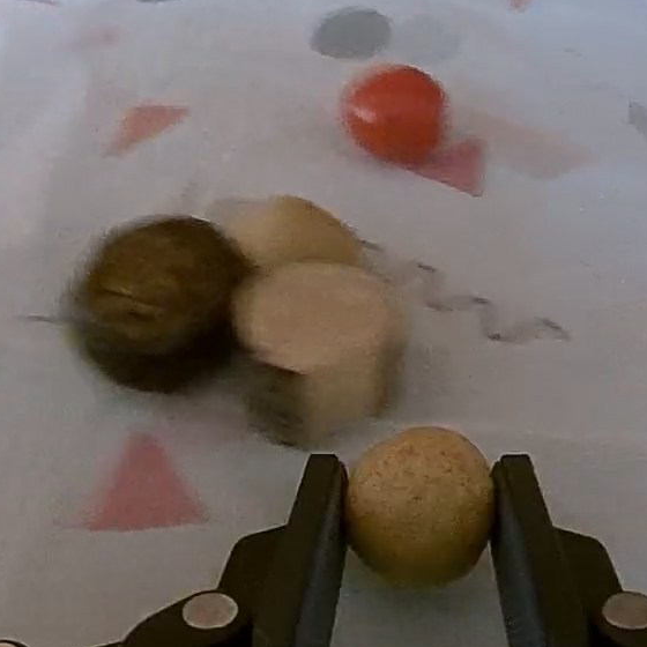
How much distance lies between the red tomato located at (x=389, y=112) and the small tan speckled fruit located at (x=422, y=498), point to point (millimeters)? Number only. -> 125
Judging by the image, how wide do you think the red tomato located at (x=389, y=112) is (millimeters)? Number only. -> 30
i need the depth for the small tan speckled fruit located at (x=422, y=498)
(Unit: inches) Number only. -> 4.1
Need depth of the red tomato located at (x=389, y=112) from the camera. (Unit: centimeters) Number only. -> 19.9
